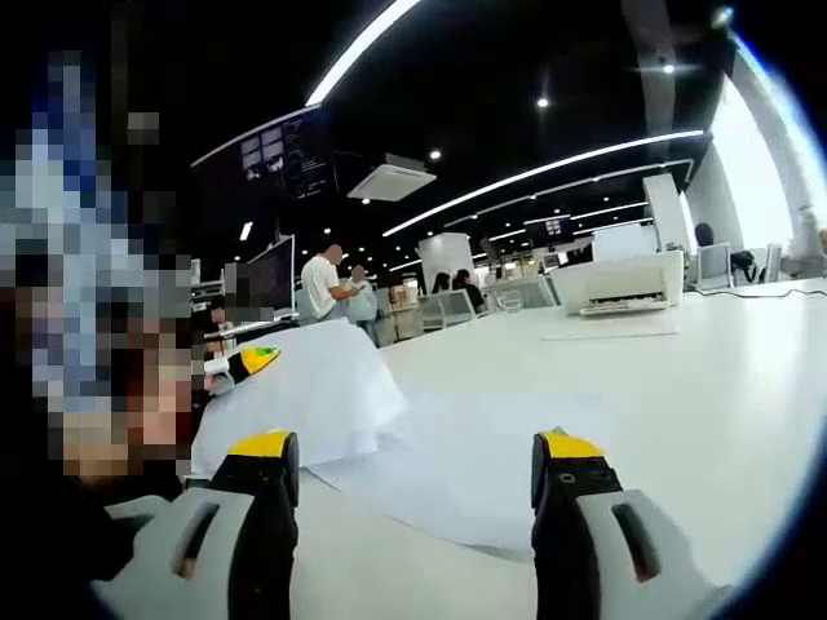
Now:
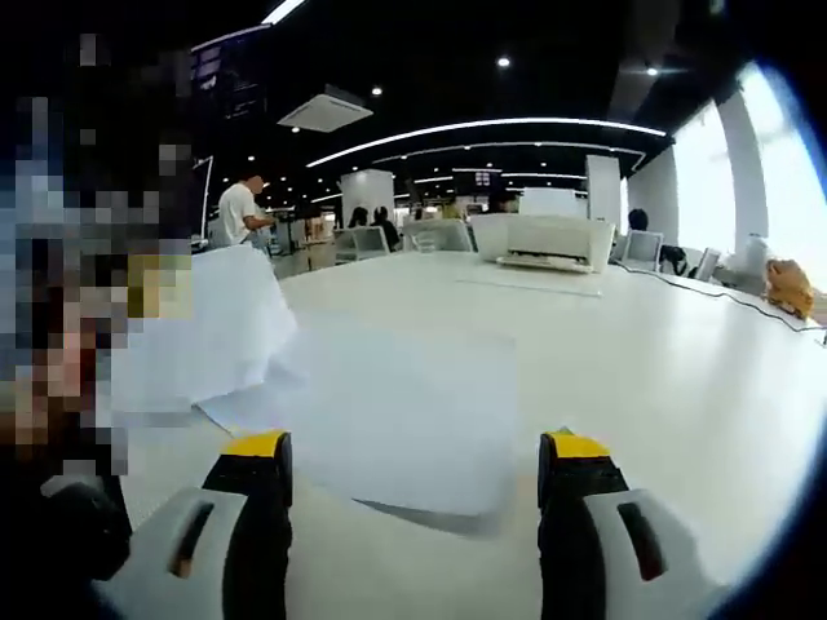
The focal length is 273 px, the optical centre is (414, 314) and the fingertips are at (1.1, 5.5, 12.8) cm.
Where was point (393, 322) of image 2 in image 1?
[489, 387]
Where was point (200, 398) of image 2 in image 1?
[311, 462]
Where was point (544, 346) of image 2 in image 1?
[628, 395]
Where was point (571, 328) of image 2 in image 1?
[653, 372]
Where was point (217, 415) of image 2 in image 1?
[330, 478]
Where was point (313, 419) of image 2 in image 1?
[425, 481]
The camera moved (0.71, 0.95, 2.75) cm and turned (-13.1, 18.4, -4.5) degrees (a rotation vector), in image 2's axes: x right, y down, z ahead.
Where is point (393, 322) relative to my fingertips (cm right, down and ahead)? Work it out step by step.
Match in image 1: (489, 387)
Lens distortion: small
With the camera's turn undone = (489, 387) rotated by (13.1, -18.4, 4.5) degrees = (395, 323)
Parallax in x = 395 - 393 = 2 px, too small to triangulate
Estimated depth ≈ 32.7 cm
Right of the camera = (x - centre x) * depth / focal length = (393 - 414) * 32.7 / 273 = -2.5 cm
Down from the camera = (y - centre y) * depth / focal length = (322 - 314) * 32.7 / 273 = 1.0 cm
Offset = (right, down, depth) - fingertips = (-2.5, 1.0, 32.7) - (1.1, 5.5, 12.8) = (-3.6, -4.5, 19.9) cm
Between the fingers? no
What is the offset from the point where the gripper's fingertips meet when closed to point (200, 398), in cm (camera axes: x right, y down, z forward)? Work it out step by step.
Match in image 1: (311, 462)
Lens distortion: too large to triangulate
Estimated depth ≈ 15.9 cm
Right of the camera ≈ -16.8 cm
Down from the camera ≈ 6.6 cm
Offset = (right, down, depth) - fingertips = (-16.8, 6.6, 15.9) - (1.1, 5.5, 12.8) = (-17.9, 1.1, 3.1) cm
Between the fingers? no
